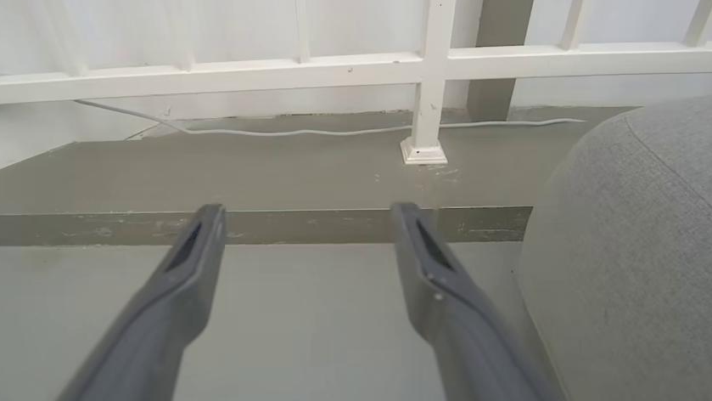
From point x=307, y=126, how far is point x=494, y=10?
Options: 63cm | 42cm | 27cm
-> 42cm
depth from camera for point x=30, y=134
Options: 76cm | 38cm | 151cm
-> 76cm
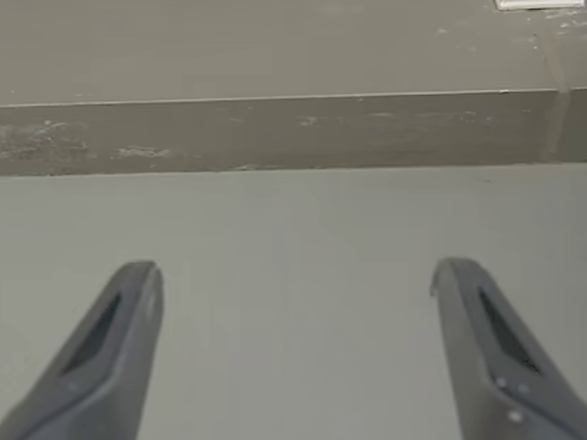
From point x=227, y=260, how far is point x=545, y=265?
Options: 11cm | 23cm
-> 23cm
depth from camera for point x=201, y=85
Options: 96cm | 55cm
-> 55cm
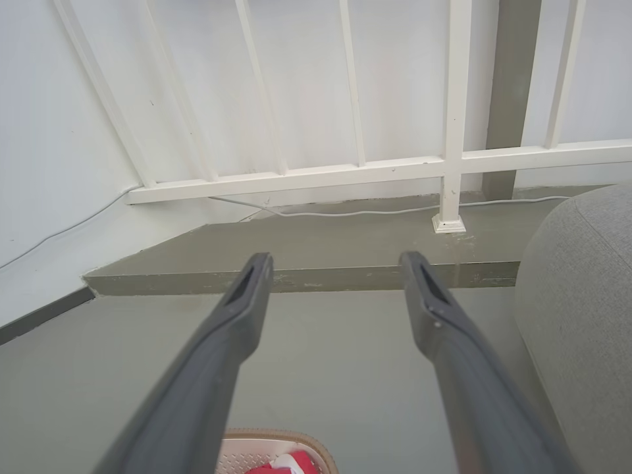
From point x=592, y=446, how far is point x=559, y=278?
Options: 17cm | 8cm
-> 17cm
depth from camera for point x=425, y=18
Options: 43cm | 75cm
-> 75cm
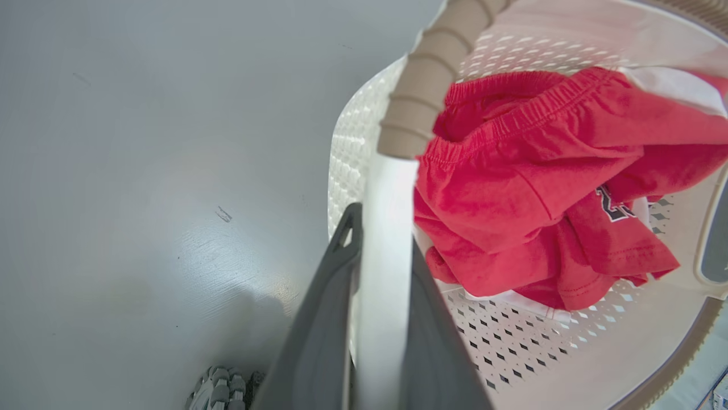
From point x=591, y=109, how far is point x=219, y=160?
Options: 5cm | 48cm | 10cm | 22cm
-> 22cm
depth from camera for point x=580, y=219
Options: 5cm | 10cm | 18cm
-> 18cm
